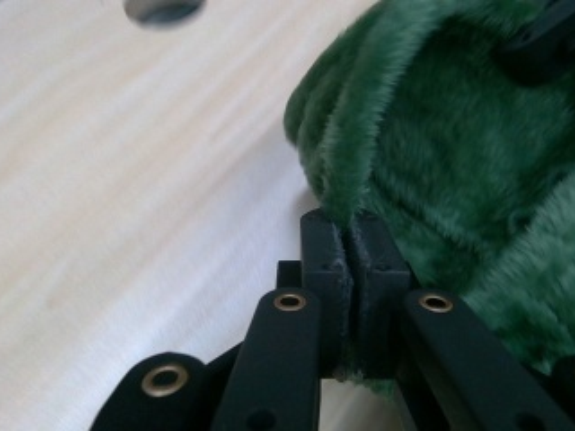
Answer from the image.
What distance separates the point at (216, 87) from the camera? Roughly is fine. ~8 inches
How far is the point at (272, 331) from the point at (220, 18)? Roughly is fine. ~9 inches
What depth does the camera see the point at (160, 167) at? Roughly is fine. ~7 inches
How far does the point at (218, 137) sit from the point at (47, 406)? Roughly is fine. ~5 inches
Let me know the depth of the point at (541, 26). Roughly is fine. ~5 inches
What's the as-the-crow-flies distance from the point at (541, 26) to the point at (216, 87)? Roughly is fine. ~6 inches
